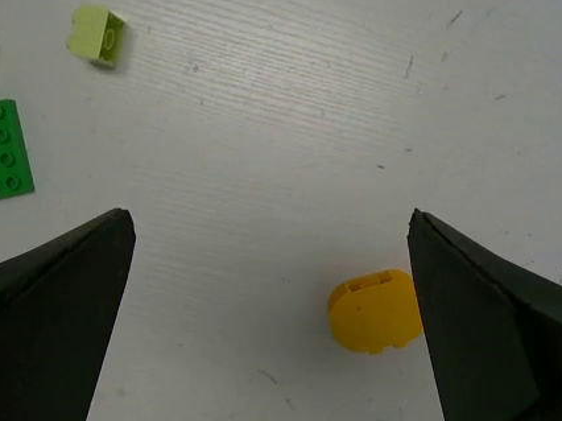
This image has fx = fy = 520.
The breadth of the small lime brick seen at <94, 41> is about 3.1 cm.
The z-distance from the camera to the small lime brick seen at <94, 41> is 31.8 cm.
